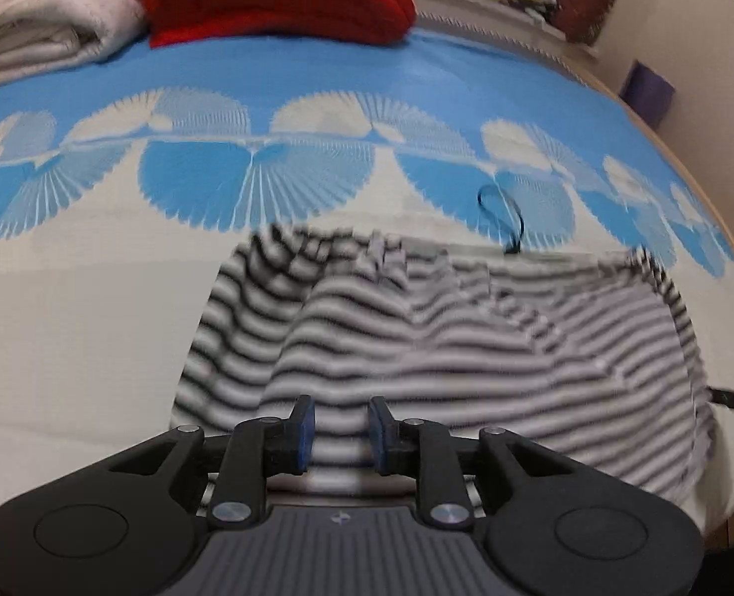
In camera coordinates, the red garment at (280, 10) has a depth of 563 mm.
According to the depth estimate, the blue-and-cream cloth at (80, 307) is 233 mm from the camera.
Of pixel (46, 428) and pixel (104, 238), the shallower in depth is pixel (46, 428).
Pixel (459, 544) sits 50 mm from the camera.
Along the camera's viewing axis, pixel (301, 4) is 555 mm out.
